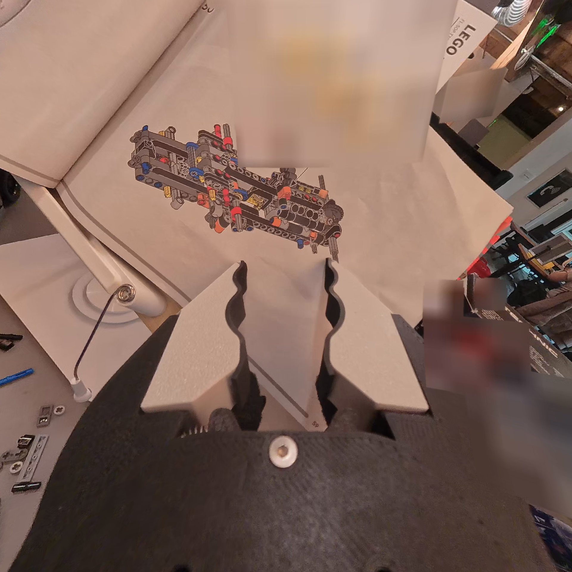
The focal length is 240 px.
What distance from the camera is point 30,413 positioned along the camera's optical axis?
0.21m

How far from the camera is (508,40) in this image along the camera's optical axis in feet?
14.03

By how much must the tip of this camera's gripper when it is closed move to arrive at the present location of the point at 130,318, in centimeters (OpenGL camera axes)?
(-19.0, -5.4, -14.1)

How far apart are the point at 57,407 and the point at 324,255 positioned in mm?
280

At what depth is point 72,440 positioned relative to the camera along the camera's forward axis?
0.05m

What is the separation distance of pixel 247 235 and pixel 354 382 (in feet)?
0.35

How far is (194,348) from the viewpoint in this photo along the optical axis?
0.08 metres

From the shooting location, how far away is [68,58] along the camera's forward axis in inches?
5.45

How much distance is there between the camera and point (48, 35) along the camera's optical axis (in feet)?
0.45

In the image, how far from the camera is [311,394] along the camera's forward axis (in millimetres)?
147

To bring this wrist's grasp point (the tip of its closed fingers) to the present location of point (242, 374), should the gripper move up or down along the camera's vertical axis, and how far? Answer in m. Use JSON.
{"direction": "down", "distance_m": 0.041}

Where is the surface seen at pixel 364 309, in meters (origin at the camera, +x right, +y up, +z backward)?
(0.031, -0.009, -0.094)

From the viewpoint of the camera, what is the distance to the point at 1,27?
133 millimetres

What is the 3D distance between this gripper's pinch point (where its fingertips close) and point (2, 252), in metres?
0.34

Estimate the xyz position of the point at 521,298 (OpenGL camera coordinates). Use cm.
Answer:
(296.7, -15.2, -302.3)

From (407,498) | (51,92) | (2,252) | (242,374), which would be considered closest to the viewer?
(407,498)

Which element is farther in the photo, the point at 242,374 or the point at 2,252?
the point at 2,252

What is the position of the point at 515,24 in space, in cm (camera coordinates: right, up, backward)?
(359.7, 409.6, -375.6)

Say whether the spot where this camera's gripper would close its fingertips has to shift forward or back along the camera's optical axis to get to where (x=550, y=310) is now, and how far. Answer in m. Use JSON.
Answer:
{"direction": "forward", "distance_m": 2.362}

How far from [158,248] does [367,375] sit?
0.13m

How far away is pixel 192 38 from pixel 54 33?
0.08 m

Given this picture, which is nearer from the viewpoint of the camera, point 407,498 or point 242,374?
point 407,498

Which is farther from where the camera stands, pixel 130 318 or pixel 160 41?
pixel 130 318

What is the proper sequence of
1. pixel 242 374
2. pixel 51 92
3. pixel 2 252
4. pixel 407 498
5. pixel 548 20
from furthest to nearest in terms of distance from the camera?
1. pixel 548 20
2. pixel 2 252
3. pixel 51 92
4. pixel 242 374
5. pixel 407 498

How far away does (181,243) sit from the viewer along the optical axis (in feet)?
0.48

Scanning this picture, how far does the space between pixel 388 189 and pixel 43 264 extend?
0.38 meters

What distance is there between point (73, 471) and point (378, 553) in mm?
60
